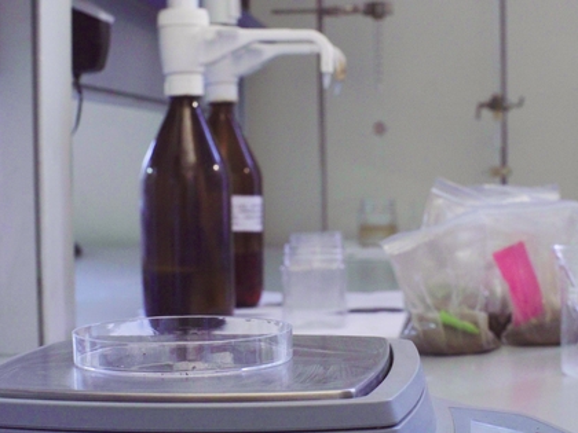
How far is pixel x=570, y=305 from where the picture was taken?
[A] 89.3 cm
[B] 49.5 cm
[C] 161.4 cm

A

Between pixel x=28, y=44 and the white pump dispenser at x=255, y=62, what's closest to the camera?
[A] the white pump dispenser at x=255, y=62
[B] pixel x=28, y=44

B

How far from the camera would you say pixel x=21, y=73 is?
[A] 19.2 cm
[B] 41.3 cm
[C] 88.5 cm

C

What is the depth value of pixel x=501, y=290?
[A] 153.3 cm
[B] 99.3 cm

B

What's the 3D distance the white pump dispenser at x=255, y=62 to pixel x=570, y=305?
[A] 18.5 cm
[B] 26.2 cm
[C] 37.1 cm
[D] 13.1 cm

C

